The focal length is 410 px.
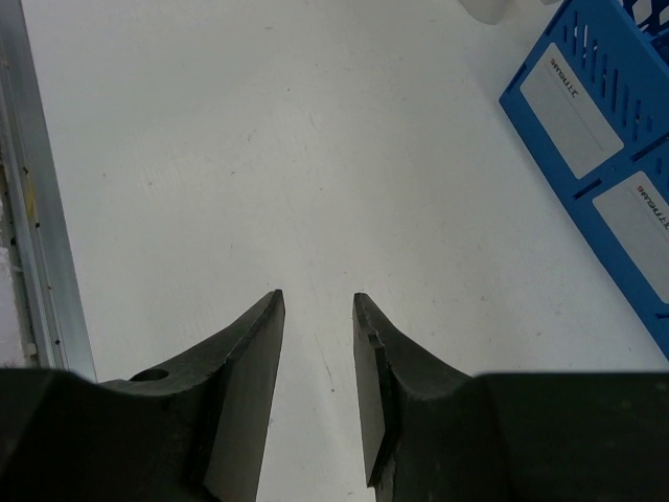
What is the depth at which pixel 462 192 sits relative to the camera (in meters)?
0.330

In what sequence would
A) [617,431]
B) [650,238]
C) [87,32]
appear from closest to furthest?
1. [617,431]
2. [650,238]
3. [87,32]

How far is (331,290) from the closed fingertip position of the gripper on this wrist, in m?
0.157

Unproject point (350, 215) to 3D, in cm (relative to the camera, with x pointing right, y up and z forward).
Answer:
(1.2, 3.2, 32.1)

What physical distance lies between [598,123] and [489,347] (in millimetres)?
168

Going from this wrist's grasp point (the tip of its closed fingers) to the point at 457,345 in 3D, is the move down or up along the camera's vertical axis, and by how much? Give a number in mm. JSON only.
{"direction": "down", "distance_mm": 48}

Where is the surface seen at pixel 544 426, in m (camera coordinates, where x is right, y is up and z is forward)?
(0.016, -0.013, 0.031)

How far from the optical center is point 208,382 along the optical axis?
7.0 cm

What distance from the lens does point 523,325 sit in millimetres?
304

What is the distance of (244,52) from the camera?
0.357 m

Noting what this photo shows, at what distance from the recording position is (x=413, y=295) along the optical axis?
0.307 m

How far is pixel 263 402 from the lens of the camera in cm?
11.3

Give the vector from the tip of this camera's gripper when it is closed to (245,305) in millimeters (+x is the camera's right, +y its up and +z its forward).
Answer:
(-60, -19, 152)

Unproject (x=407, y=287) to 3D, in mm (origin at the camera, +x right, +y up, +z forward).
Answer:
(54, -23, 309)

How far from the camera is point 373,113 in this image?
1.134ft

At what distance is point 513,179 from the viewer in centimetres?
33.4

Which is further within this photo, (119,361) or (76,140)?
(76,140)

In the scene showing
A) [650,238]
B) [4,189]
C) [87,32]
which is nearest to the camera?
[650,238]

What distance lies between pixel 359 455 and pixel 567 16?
31.6 centimetres

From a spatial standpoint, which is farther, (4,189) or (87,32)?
(87,32)

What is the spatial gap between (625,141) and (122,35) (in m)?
0.404

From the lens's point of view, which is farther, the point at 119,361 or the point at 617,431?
the point at 119,361

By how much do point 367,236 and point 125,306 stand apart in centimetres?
18.7

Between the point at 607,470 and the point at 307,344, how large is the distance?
274 mm

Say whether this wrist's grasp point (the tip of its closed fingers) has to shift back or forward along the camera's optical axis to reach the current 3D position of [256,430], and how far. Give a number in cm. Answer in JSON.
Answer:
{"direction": "back", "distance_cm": 4.6}

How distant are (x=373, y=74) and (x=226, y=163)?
0.150 meters

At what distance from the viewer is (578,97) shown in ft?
0.894
